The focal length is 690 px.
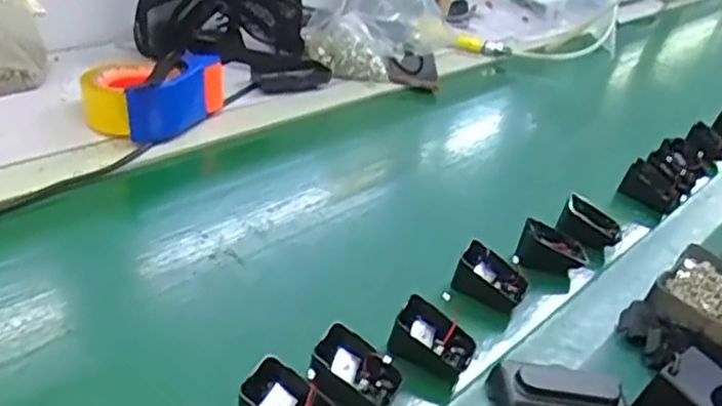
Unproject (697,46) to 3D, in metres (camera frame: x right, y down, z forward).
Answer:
(0.835, -0.388, 1.712)

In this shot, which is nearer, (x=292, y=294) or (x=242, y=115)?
(x=292, y=294)

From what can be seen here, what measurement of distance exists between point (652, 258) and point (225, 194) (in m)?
0.476

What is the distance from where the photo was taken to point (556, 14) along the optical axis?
4.779ft

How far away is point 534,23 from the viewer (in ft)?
4.826

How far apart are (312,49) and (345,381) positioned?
24.85 inches

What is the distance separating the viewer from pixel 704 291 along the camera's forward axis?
27.00 inches

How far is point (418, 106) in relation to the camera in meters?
1.115

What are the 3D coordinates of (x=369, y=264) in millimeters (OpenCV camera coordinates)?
(9, 62, 705)

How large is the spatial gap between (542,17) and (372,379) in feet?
3.757

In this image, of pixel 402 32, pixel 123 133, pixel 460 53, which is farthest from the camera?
pixel 460 53

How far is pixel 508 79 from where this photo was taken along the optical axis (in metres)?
1.262

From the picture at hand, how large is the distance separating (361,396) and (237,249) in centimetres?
21.1

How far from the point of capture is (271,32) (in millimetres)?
1037

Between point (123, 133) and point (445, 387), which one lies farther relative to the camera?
point (123, 133)

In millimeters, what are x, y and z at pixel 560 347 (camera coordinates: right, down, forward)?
(175, 126, 606)

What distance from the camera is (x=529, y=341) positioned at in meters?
0.603

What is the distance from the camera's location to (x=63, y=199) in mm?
666

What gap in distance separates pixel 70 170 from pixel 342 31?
1.499ft

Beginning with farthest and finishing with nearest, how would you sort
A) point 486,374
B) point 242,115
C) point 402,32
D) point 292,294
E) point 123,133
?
point 402,32
point 242,115
point 123,133
point 292,294
point 486,374

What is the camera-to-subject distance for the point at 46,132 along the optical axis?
2.479 ft

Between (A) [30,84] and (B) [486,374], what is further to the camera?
(A) [30,84]

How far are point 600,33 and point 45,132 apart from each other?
41.79 inches
